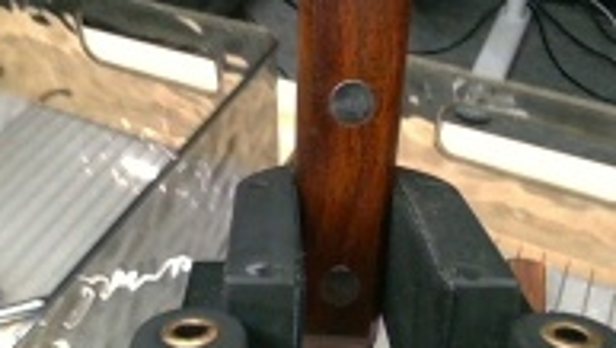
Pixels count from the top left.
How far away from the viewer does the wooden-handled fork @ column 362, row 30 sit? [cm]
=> 8.1
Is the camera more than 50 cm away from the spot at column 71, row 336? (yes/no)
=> no
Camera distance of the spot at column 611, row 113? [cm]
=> 25.9
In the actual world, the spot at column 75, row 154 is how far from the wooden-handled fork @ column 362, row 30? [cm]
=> 29.9
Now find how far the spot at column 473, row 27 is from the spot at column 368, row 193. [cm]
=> 161.0
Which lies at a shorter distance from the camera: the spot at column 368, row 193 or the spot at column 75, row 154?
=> spot at column 368, row 193
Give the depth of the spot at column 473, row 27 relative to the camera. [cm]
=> 161.7
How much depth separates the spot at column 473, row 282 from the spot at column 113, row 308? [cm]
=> 16.3
